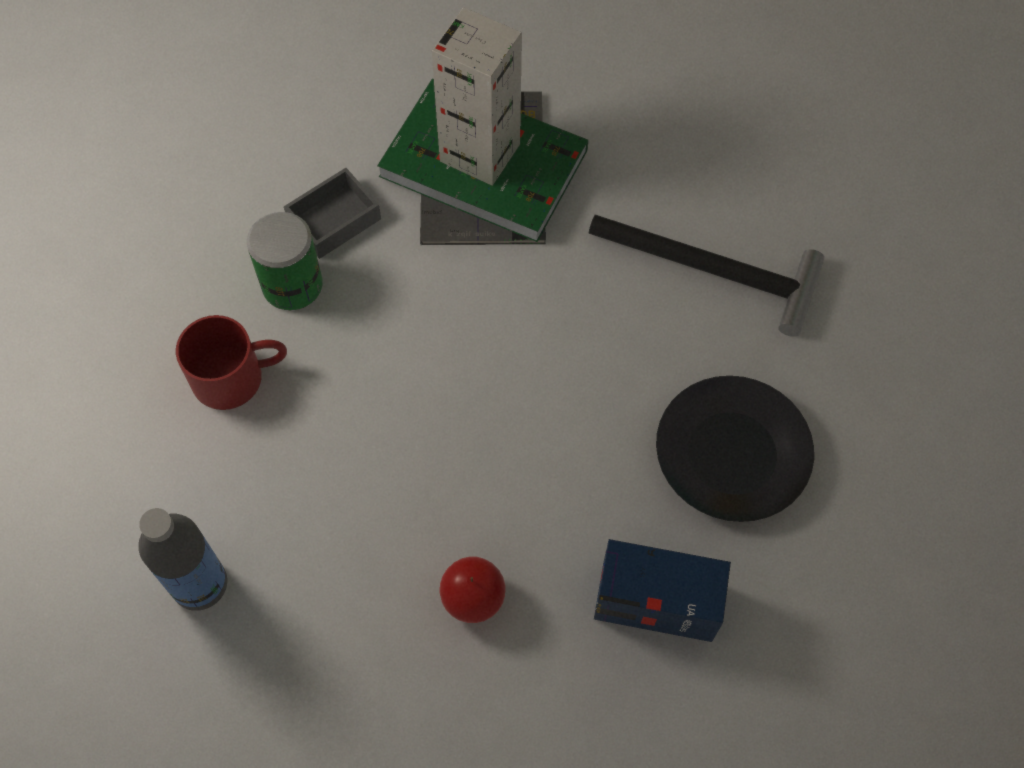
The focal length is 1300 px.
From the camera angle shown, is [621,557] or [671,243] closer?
[621,557]

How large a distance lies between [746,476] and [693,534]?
93mm

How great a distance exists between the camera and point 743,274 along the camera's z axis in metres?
1.563

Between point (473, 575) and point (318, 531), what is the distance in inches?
7.83

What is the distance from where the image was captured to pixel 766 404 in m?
1.500

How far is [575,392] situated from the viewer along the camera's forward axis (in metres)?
1.520

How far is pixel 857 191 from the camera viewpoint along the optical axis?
1.643m

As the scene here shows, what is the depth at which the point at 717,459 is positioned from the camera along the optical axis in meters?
1.481

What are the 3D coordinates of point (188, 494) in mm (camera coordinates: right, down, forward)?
(-364, 124, 1463)

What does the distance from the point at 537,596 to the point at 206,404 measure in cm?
44.3

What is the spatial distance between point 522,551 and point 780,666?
0.303 meters

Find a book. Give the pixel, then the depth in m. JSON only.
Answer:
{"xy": [514, 188], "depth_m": 1.601}

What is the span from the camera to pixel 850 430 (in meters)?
1.502

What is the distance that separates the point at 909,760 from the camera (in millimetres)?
1343

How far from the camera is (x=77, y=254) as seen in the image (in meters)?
1.596

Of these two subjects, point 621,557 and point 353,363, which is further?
point 353,363

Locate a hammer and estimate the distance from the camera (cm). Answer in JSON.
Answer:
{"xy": [726, 268], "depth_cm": 156.6}

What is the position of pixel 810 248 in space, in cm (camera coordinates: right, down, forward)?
(36.9, -16.8, 160.6)
